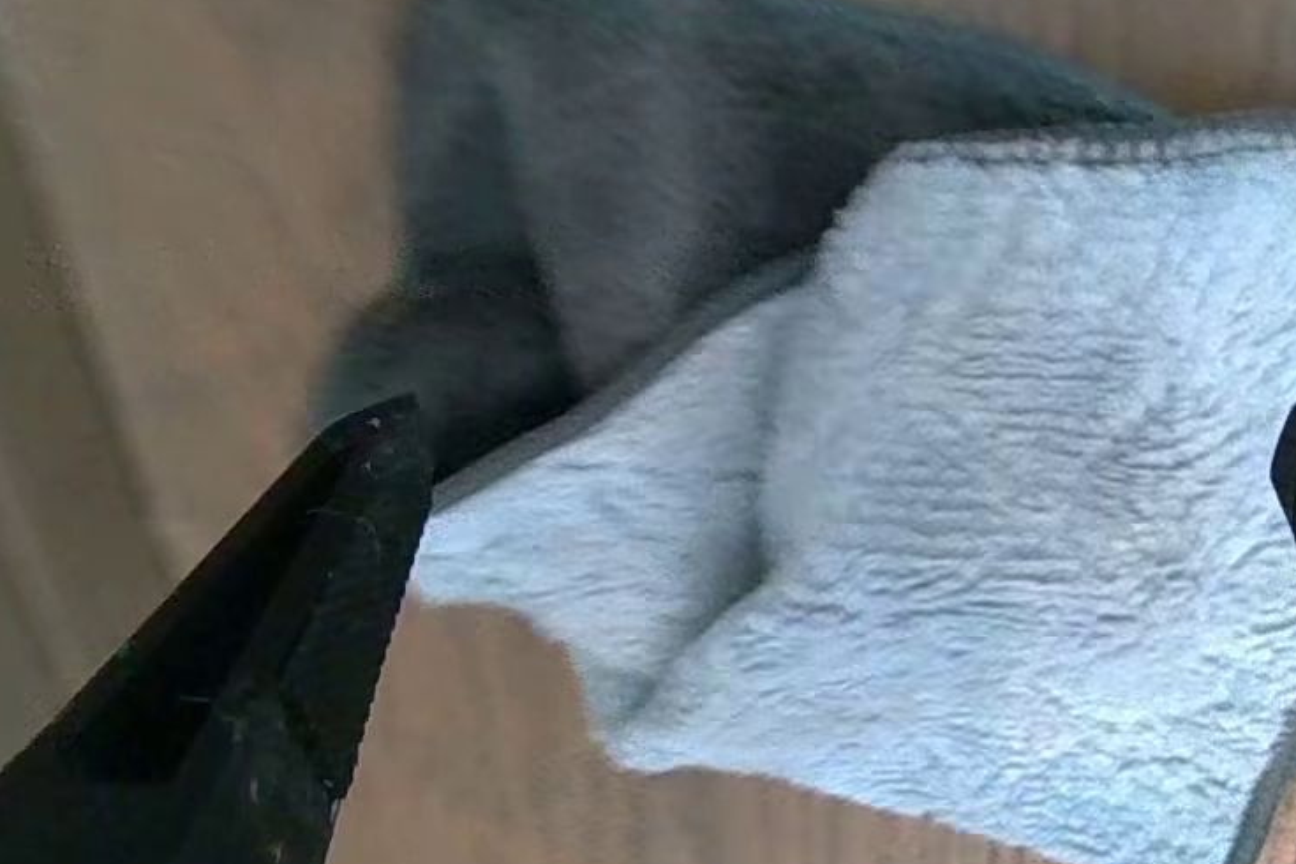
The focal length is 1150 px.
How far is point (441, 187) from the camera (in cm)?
18.7
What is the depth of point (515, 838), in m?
0.274
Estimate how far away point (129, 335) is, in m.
0.222
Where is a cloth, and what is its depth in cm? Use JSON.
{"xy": [856, 487], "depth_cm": 16.8}
